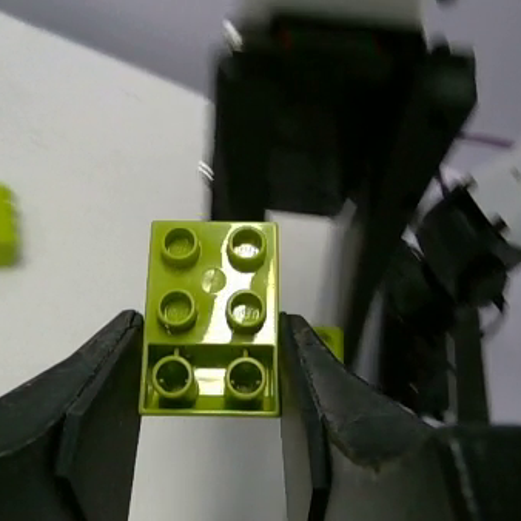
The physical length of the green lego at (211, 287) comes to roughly 1.8 inches.
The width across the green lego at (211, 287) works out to 1.2 inches.
